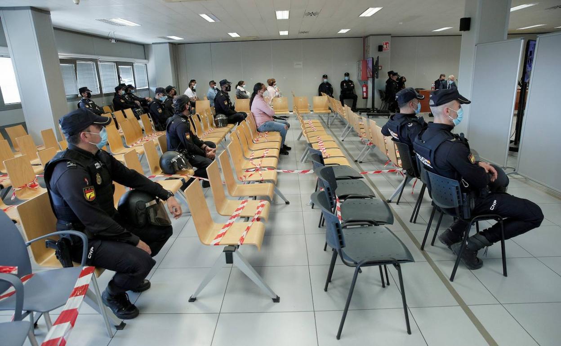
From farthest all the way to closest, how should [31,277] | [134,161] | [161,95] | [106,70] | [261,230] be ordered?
[106,70], [161,95], [134,161], [261,230], [31,277]

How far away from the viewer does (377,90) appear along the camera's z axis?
46.9 ft

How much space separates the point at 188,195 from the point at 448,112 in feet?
7.49

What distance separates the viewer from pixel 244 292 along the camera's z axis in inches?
104

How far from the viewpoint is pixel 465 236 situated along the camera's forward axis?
264 centimetres

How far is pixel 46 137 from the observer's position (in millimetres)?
5719

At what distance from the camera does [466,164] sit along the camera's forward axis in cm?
259

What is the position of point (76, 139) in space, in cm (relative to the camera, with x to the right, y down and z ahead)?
(-143, -24, 228)

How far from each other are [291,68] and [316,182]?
37.0 ft

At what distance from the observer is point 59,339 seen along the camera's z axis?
169cm

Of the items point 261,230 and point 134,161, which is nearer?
point 261,230

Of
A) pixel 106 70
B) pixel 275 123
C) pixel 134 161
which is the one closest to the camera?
pixel 134 161

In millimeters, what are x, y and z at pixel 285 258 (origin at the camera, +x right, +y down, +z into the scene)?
(45, 817, 3113)

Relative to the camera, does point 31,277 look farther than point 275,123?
No

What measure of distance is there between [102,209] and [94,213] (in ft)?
0.65

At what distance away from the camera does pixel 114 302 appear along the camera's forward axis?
7.78 feet

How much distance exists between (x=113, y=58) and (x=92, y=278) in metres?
12.5

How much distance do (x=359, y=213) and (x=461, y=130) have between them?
4.67 meters

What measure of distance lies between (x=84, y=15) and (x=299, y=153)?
19.8 ft

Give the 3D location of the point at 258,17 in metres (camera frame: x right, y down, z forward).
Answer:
(-0.58, -4.16, 8.71)

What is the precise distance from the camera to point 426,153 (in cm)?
287

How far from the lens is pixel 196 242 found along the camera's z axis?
349 cm
